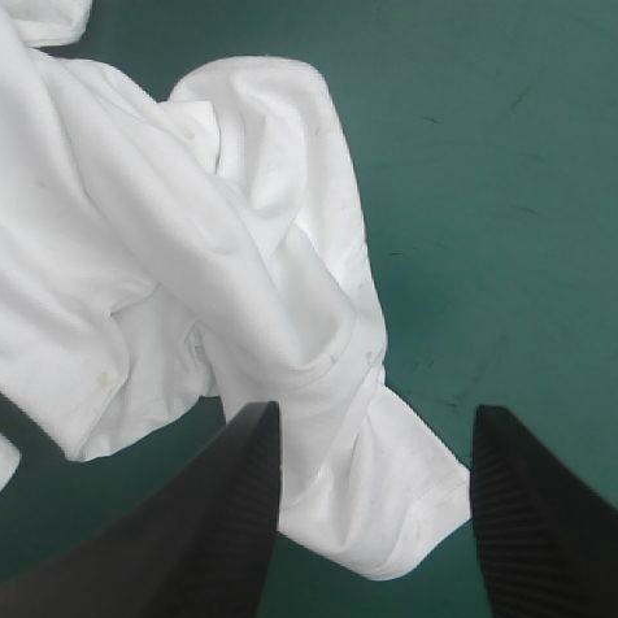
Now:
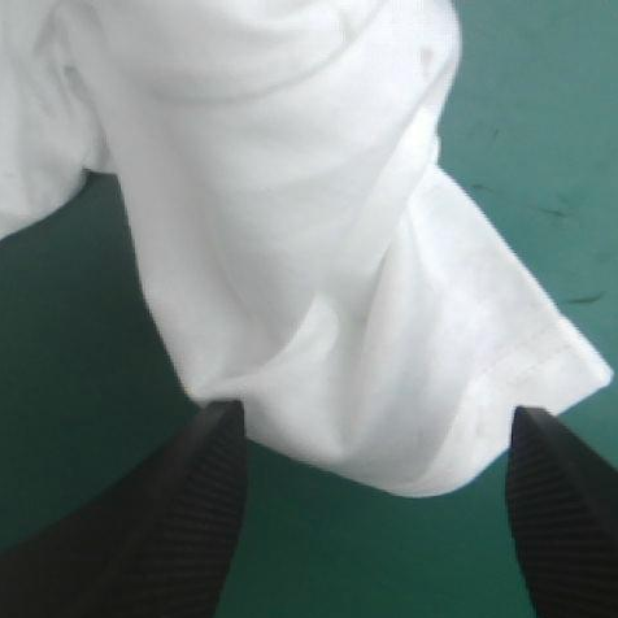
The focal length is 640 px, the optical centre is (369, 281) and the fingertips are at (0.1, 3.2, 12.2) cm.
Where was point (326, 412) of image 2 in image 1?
[330, 525]
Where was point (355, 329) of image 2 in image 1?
[343, 478]
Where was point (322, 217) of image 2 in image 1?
[324, 428]
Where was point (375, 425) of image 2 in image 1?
[357, 531]
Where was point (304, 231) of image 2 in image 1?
[316, 435]
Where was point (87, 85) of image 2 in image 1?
[207, 356]
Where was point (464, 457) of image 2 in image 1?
[409, 552]
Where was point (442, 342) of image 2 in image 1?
[392, 482]
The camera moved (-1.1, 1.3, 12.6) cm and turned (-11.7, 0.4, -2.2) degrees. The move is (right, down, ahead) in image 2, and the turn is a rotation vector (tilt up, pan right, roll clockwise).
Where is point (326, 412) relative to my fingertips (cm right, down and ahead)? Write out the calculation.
Same point in image 1: (330, 525)
Lens distortion: small, but there's too little parallax to triangulate reliably
Estimated depth ≈ 13.4 cm
Right of the camera = (x - centre x) · depth / focal length = (326 - 369) · 13.4 / 640 = -0.9 cm
Down from the camera = (y - centre y) · depth / focal length = (412 - 281) · 13.4 / 640 = 2.7 cm
Offset = (right, down, depth) - fingertips = (-0.9, 2.7, 13.4) - (0.1, 3.2, 12.2) = (-1.0, -0.5, 1.2) cm
Between the fingers? maybe
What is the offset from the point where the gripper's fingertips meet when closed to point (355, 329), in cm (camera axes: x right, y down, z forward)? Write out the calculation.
Same point in image 1: (343, 478)
Lens distortion: small
With the camera's turn undone = (343, 478) rotated by (11.7, -0.4, 2.2) degrees = (335, 341)
Shift in x = 335 - 355 = -20 px
Pixels from centre = 335 - 369 = -34 px
Depth = (focal length · move right - pixels from centre · move ahead) / shift = (640 · (-1.1) - (-34) · 12.6) / (-20) = (-704 - (-428.4)) / (-20) = -275.6 / (-20) = 13.8 cm
Right of the camera = (x - centre x) · depth / focal length = (355 - 369) · 13.8 / 640 = -0.3 cm
Down from the camera = (y - centre y) · depth / focal length = (329 - 281) · 13.8 / 640 = 1.0 cm
Offset = (right, down, depth) - fingertips = (-0.3, 1.0, 13.8) - (0.1, 3.2, 12.2) = (-0.4, -2.2, 1.6) cm
Between the fingers? no
